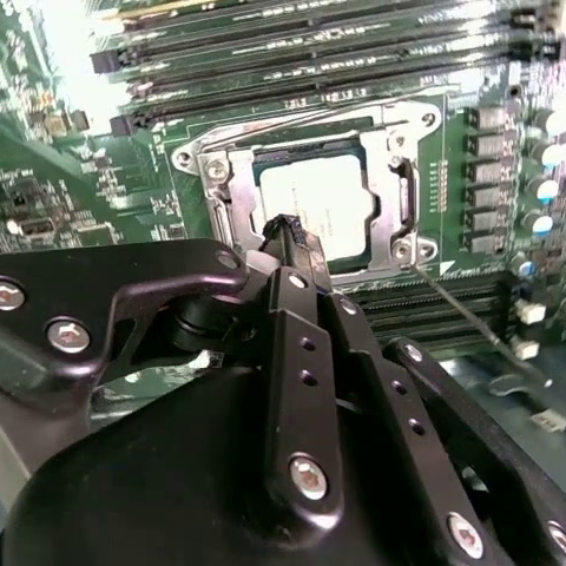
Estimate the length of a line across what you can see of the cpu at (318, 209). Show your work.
Real span ≈ 4.2 cm
Opposite edges: (309, 160), (327, 259)
Span in the image = √((327 - 309)² + (259 - 160)²) = 101 px
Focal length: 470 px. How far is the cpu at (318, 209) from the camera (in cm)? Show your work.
Distance from the camera = focal length · real span / span in the image = 470 · 4.2 / 101 = 19.5 cm
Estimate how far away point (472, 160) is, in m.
0.18
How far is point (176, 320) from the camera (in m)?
0.11
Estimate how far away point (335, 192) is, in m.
0.18
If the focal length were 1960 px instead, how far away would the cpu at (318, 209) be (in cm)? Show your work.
Distance from the camera = focal length · real span / span in the image = 1960 · 4.2 / 101 = 81.5 cm
